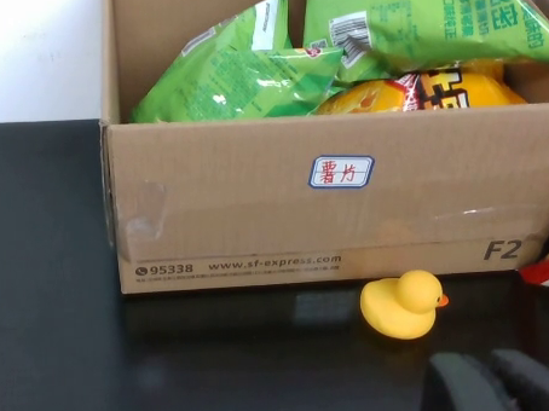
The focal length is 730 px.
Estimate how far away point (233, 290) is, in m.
0.523
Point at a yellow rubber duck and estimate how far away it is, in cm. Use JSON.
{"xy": [399, 307], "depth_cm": 49.4}
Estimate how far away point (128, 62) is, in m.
0.608
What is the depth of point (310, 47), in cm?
51.7
